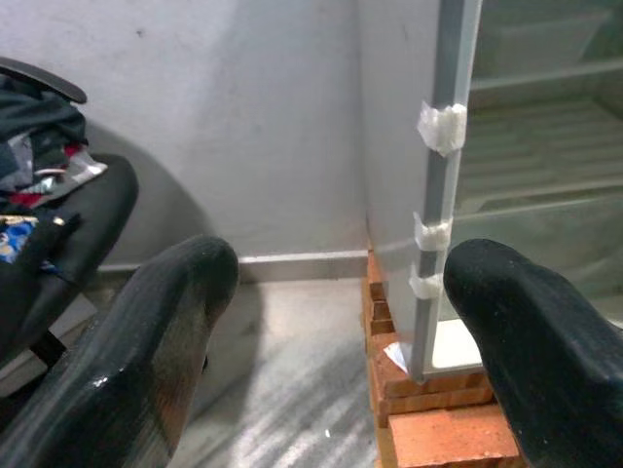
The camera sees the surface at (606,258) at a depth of 23 inches.
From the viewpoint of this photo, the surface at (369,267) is 35 inches away.
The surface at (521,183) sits 21 inches from the camera.
